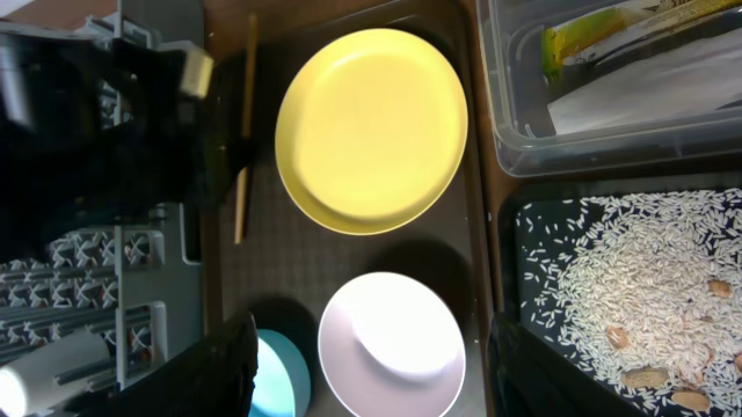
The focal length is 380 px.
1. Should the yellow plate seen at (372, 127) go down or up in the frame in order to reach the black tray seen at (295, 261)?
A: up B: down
B
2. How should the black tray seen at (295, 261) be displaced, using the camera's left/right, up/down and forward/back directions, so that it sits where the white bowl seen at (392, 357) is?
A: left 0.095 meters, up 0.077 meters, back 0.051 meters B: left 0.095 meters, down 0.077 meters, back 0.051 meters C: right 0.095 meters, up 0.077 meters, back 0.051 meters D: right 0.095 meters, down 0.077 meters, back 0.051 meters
D
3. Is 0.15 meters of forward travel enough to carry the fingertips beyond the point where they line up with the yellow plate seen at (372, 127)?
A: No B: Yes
A
